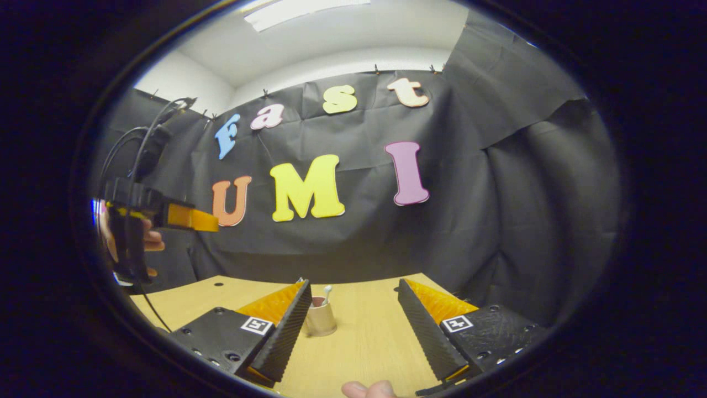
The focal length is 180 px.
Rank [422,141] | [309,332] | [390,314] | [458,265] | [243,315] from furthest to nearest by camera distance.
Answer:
1. [422,141]
2. [458,265]
3. [390,314]
4. [309,332]
5. [243,315]

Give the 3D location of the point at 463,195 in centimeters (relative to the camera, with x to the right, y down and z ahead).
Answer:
(48.3, -4.6, 68.5)

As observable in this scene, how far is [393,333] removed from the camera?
1.053ft

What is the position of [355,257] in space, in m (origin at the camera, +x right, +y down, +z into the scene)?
(0.005, 0.254, 0.721)

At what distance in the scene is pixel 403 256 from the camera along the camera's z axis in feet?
2.31

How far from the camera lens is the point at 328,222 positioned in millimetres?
742

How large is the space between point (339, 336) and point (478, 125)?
1.13 metres

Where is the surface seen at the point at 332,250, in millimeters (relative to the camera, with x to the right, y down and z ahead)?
(-94, 220, 726)

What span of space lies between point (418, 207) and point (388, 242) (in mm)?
209

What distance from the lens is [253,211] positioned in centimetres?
79.2

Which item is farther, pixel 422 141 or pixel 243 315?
pixel 422 141

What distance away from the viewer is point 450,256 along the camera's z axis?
0.66m

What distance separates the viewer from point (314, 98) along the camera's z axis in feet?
2.88

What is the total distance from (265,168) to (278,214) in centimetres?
29.6

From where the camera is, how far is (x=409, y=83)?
819 millimetres

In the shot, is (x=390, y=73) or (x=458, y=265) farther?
(x=390, y=73)

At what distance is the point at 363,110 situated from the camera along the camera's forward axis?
0.83m

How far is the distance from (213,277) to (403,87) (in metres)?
1.78

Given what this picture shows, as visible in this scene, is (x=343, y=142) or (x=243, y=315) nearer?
(x=243, y=315)

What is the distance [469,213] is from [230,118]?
5.580 feet

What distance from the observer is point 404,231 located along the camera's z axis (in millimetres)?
705

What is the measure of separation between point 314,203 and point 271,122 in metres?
0.65

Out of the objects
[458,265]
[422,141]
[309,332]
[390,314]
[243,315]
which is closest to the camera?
[243,315]
